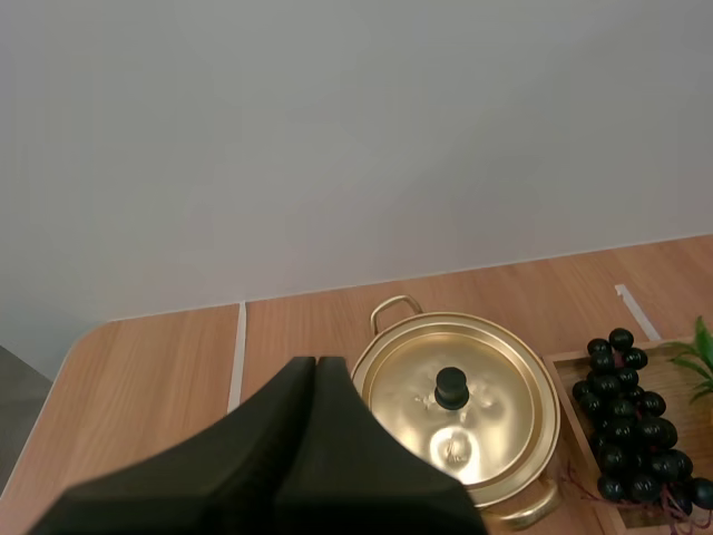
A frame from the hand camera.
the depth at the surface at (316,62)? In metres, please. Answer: 0.345 metres
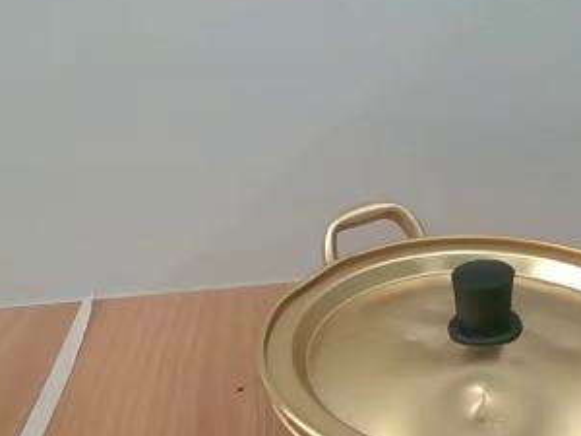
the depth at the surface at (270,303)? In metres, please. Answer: 0.475 metres
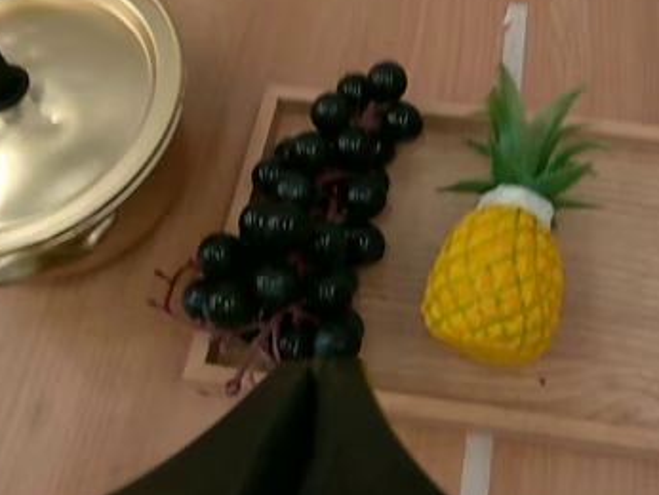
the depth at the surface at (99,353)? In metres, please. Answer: 0.374 metres
